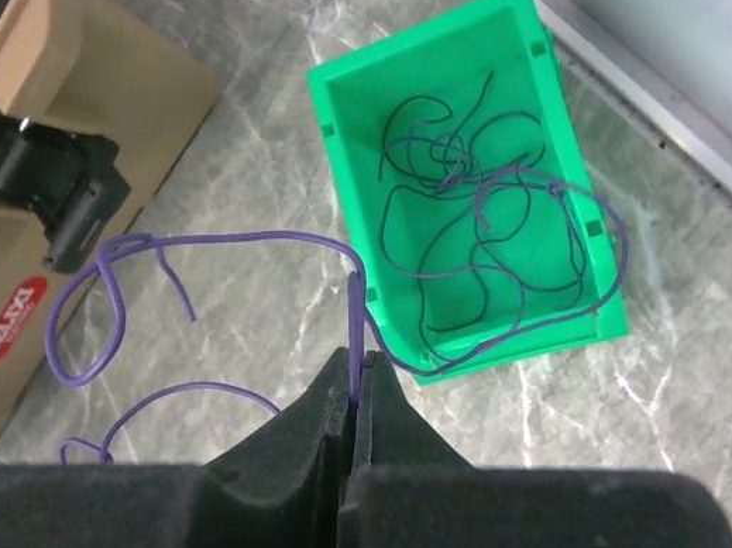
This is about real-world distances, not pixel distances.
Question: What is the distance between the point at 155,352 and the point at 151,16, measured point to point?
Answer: 247 mm.

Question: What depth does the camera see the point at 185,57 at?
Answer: 380 mm.

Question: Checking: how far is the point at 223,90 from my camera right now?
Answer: 434 mm.

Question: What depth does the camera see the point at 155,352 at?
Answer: 454 mm.

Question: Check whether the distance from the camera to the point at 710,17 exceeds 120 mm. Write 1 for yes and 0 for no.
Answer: 1

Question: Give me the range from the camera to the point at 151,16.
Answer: 453 mm.

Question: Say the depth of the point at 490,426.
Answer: 372 mm.

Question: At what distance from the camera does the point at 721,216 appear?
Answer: 329 mm.

